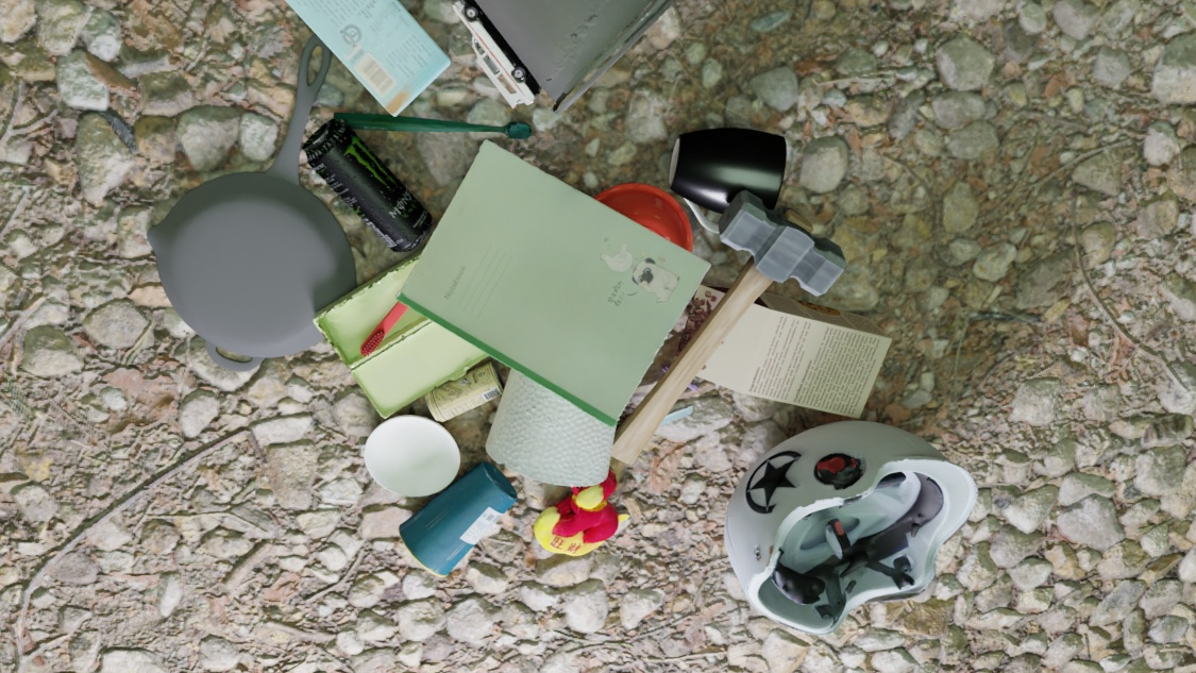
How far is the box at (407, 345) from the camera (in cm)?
100.7
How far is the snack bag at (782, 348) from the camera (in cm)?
104.0
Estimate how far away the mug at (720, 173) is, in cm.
96.6
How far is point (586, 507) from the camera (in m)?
1.071
